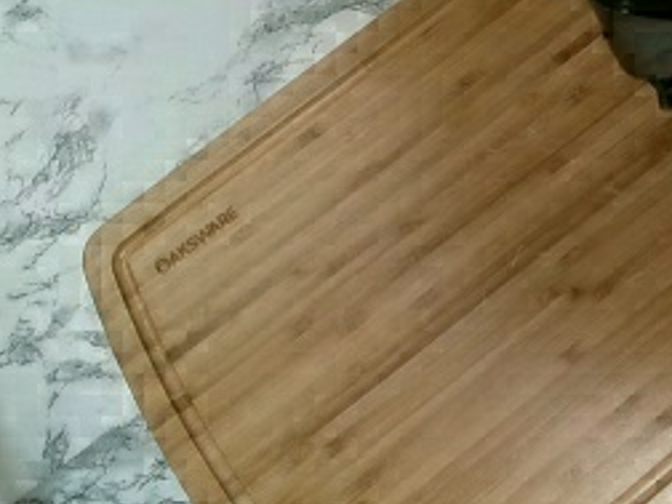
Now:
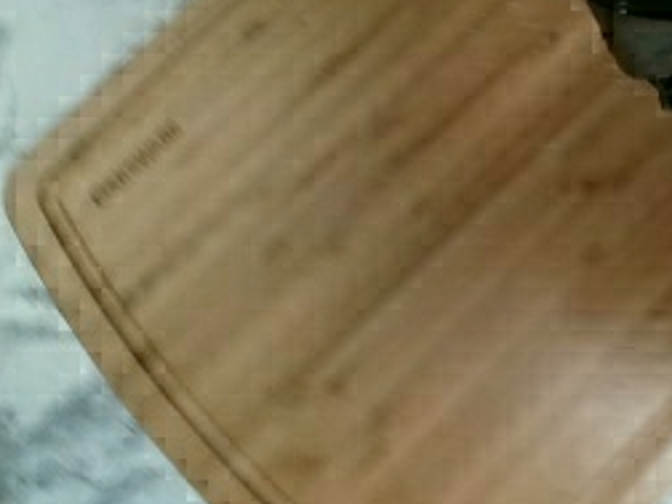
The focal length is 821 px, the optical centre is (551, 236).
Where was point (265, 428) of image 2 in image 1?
[271, 477]
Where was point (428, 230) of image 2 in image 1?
[430, 319]
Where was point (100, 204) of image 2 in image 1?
[160, 269]
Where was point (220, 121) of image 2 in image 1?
[269, 208]
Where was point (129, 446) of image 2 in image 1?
[159, 476]
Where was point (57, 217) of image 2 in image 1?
[124, 276]
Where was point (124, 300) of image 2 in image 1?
[168, 351]
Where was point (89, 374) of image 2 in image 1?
[132, 412]
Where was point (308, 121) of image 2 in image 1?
[342, 215]
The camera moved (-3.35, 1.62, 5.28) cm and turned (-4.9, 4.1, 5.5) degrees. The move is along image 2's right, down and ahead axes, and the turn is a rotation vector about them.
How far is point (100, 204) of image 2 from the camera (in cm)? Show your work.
Match in image 1: (160, 269)
Lens distortion: small
Corrected for the turn = (160, 269) rotated by (4.9, -4.1, -5.5) degrees = (88, 240)
Parallax in y = 240 - 204 = 36 px
Pixels from centre = 240 - 236 = 4 px
Depth = (focal length * move down - pixels from centre * move ahead) / parallax = (821 * 1.62 - 4 * 5.28) / 36 = (1330.02 - 21.12) / 36 = 1308.9 / 36 = 36.4 cm
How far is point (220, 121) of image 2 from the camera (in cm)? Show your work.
Match in image 1: (269, 208)
Lens distortion: small
Corrected for the turn = (269, 208) rotated by (4.9, -4.1, -5.5) degrees = (195, 167)
Parallax in y = 167 - 121 = 46 px
Pixels from centre = 167 - 236 = -69 px
Depth = (focal length * move down - pixels from centre * move ahead) / parallax = (821 * 1.62 - (-69) * 5.28) / 46 = (1330.02 - (-364.32)) / 46 = 1694.34 / 46 = 36.8 cm
